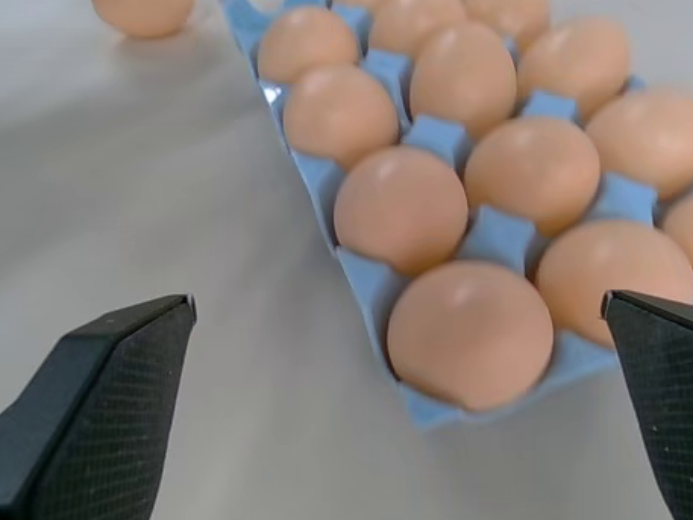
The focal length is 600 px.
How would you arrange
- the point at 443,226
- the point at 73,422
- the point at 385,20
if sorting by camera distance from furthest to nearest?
the point at 385,20, the point at 443,226, the point at 73,422

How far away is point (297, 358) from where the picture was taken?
192mm

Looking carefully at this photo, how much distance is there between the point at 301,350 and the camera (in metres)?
0.19

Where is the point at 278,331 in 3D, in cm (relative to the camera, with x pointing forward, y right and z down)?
(19.9, -2.2, 2.4)

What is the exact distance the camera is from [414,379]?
0.16m

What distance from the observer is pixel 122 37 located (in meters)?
0.34

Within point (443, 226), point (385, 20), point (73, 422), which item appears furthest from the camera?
point (385, 20)

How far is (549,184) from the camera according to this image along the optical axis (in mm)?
189

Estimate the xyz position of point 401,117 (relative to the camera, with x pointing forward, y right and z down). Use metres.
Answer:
(0.235, 0.022, -0.056)

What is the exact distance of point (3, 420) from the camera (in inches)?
2.51

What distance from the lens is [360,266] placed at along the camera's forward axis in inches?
7.10

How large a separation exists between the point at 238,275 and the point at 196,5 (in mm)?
212

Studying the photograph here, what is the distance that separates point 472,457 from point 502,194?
0.08 meters

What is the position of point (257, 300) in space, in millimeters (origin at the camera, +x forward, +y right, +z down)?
(208, -31, 14)

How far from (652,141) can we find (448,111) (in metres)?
0.07

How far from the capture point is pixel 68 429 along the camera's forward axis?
6.2 centimetres

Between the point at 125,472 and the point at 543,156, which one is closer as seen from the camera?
the point at 125,472

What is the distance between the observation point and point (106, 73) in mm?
315

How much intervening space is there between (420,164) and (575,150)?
5.1cm

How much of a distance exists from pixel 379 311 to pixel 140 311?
9.2 cm

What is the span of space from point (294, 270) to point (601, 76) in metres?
0.14

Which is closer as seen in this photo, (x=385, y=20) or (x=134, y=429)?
(x=134, y=429)
